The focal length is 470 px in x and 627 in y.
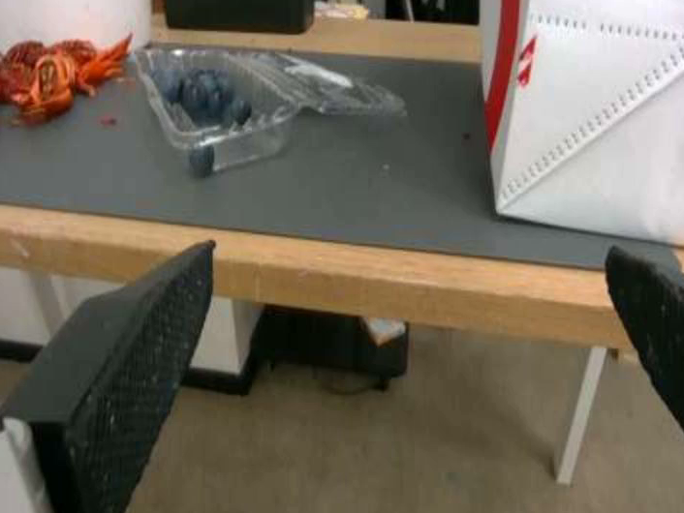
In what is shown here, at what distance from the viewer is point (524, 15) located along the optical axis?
0.257 m

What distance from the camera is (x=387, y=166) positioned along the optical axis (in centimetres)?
37.0

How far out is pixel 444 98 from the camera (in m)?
0.498

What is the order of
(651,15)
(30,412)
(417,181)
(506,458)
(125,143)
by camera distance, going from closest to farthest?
1. (30,412)
2. (651,15)
3. (417,181)
4. (125,143)
5. (506,458)

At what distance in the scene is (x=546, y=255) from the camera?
0.895 ft

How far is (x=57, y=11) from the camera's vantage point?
1.807 feet

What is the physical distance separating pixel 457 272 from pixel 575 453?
0.951 metres

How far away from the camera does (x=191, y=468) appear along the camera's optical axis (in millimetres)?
1143

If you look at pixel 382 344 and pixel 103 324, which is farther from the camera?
pixel 382 344

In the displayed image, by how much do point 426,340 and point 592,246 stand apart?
1.176 meters

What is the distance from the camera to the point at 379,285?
0.259m

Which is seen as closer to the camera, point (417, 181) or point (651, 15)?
point (651, 15)

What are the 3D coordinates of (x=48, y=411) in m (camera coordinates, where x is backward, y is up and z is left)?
(-0.072, -0.017, 0.042)

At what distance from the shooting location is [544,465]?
1.116m

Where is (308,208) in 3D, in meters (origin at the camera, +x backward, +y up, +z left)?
(-0.321, 0.024, 0.022)

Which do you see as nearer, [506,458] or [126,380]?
[126,380]

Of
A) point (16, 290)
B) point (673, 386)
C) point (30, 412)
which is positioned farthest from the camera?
point (16, 290)

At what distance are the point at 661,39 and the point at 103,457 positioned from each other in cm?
28.4

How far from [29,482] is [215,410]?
1259mm

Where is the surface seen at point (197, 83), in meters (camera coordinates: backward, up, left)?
(-0.450, 0.123, 0.136)

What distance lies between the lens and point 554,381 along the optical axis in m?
1.300

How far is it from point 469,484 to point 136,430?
43.93 inches

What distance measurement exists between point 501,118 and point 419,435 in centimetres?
97.8
